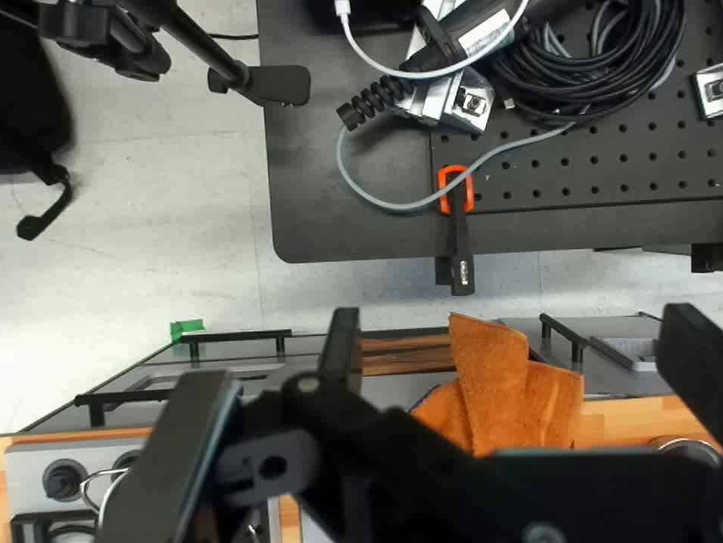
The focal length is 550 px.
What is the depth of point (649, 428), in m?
0.67
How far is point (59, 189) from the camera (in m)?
1.19
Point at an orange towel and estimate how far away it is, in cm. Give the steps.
Position in the image: (514, 392)
Edge pixels: (457, 377), (581, 426)
Size in the image = √((581 − 457)² + (426 − 377)²) = 133 px
Actual size ≈ 16.3 cm
Depth = focal length × actual size ÷ size in the image = 550 × 16.3 ÷ 133 = 67.4 cm
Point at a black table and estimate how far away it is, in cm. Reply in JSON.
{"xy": [362, 234], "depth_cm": 58.0}
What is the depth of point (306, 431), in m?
0.11
